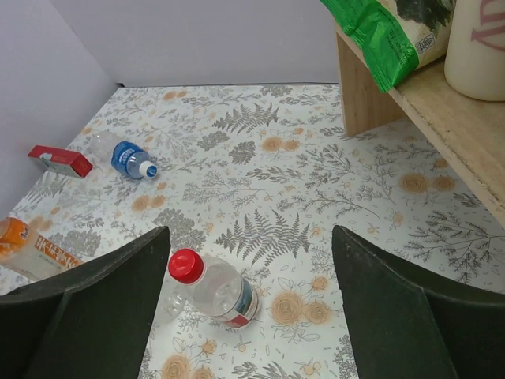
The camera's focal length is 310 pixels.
Query: Someone faces the lens and wants the red cap at [185, 264]. Starting from the orange-liquid bottle at [27, 253], which way should they reach, their left or right?
Result: left
Query: Suppose the red cap at [185, 264] was accidentally set down in the orange-liquid bottle at [27, 253]'s spot. To return it, should it go right or left in this view?
Result: right
